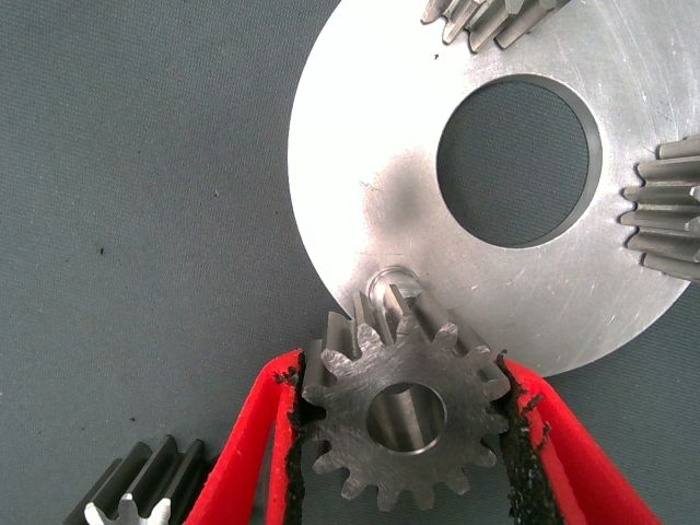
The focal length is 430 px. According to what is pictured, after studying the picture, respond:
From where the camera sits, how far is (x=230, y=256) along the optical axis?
0.14 m

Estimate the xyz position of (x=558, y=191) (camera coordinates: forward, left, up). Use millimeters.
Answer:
(137, -65, 25)

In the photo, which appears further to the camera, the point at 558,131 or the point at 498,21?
the point at 558,131

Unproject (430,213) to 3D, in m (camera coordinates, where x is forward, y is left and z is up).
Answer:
(0.129, -0.022, 0.016)

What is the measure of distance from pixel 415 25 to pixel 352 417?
4.14 inches

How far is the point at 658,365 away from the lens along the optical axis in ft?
0.49

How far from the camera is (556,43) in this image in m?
0.12

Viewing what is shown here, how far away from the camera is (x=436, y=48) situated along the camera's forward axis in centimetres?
12.1

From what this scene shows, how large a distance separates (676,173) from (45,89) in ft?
0.59

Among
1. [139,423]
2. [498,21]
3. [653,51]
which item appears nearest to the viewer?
[498,21]

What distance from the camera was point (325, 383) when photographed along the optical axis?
81 millimetres

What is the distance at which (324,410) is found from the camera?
8.3 centimetres

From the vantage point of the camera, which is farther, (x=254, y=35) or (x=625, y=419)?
(x=625, y=419)

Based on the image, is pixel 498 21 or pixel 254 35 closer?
pixel 498 21

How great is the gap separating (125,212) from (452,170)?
4.02 inches

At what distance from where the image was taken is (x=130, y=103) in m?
0.13

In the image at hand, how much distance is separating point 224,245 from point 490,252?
83 millimetres

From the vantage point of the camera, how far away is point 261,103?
128 mm

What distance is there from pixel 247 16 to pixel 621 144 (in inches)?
4.64

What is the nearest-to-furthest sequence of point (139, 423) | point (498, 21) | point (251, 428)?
point (251, 428) → point (498, 21) → point (139, 423)

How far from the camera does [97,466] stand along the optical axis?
14.6 cm

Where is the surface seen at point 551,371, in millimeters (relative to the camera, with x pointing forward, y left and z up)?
(140, -64, -34)

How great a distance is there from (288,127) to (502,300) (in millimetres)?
85
